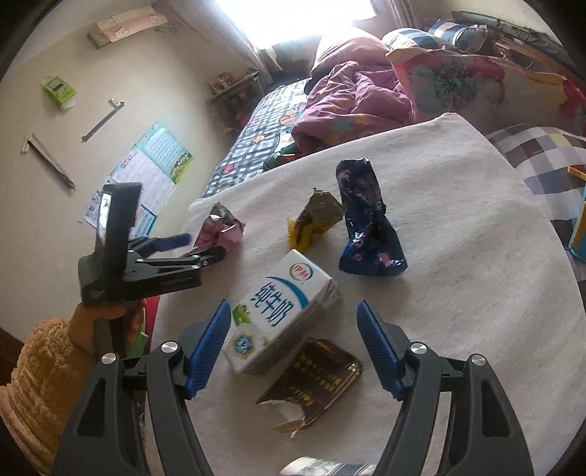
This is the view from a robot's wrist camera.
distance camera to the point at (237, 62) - 2.007 meters
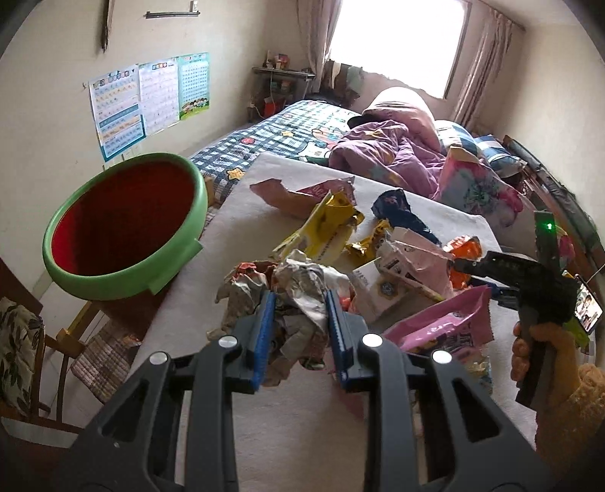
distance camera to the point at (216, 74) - 1.672 meters
